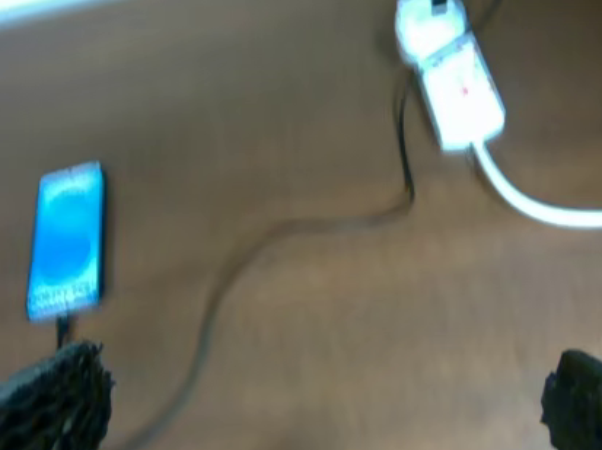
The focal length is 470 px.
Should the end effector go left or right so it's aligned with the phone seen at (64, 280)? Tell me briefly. My answer: left.
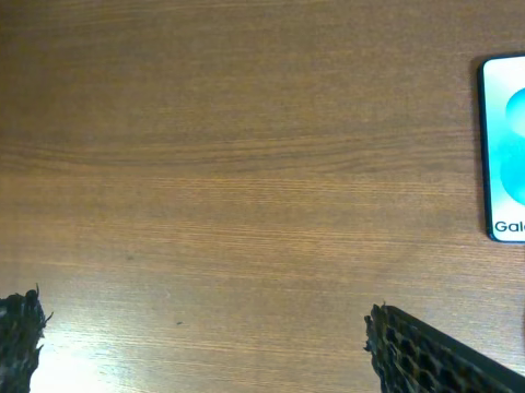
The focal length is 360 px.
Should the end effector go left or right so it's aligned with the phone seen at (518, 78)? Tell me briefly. My answer: right.
